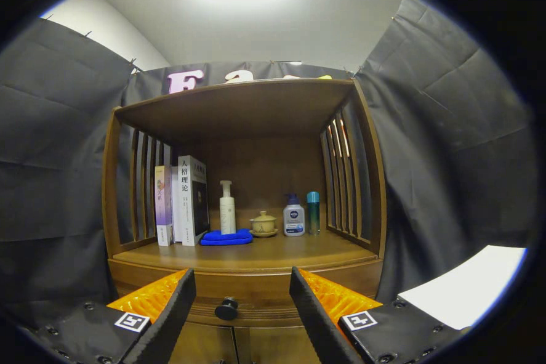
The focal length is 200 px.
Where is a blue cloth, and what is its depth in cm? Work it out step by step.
Location: (215, 238)
Opposite edges: (201, 239), (251, 235)
Apparent size = sqrt((251 - 201)^2 + (239 - 235)^2) = 50 px
True size: about 12.9 cm
Depth = focal length * true size / apparent size = 200 * 12.9 / 50 = 51.6 cm
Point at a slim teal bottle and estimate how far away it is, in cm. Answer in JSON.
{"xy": [313, 212], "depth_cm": 54.6}
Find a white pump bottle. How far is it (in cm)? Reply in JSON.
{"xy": [226, 201], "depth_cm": 56.7}
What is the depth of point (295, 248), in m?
0.421
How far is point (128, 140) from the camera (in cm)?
95.7
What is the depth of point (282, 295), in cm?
27.9
